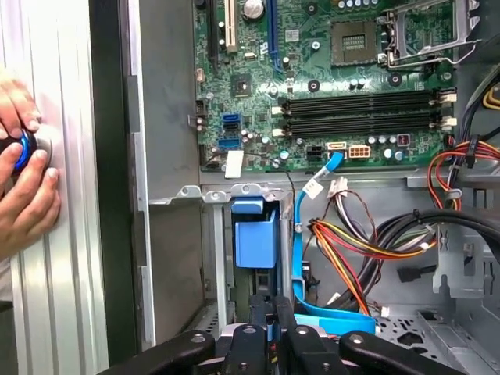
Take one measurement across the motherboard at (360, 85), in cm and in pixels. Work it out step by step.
Actual size ~ 24.4 cm
Edges: (196, 85), (453, 85)
Size in pixels = 453 - 196 = 257 px
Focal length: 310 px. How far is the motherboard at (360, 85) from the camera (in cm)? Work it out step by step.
Depth = focal length * actual size / size in pixels = 310 * 24.4 / 257 = 29.4 cm
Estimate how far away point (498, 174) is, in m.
0.211
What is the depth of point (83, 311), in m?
0.381
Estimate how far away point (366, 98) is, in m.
0.288
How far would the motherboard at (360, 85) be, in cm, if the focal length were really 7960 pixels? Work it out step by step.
Depth = focal length * actual size / size in pixels = 7960 * 24.4 / 257 = 755.7 cm
